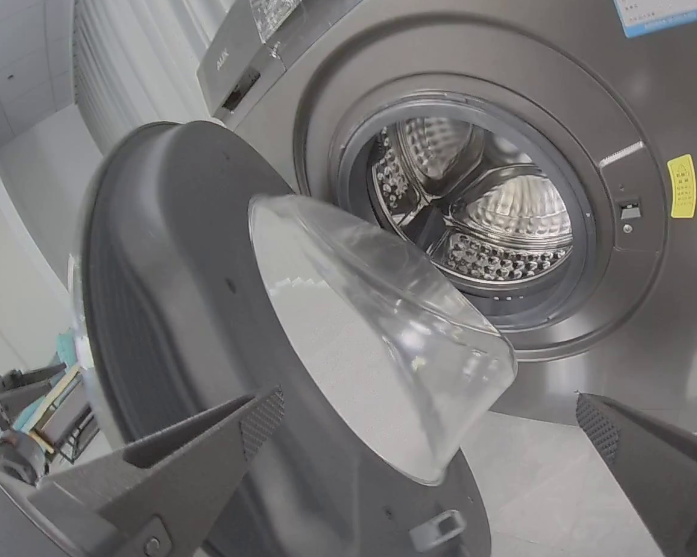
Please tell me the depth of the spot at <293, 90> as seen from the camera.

about 33.1 cm

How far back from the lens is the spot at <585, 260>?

about 25.1 cm

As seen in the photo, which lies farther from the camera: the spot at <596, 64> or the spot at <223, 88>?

the spot at <223, 88>

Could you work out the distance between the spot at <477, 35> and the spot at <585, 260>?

about 23.2 cm

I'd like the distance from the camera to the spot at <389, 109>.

about 27.8 cm

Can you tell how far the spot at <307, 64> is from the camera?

about 29.3 cm

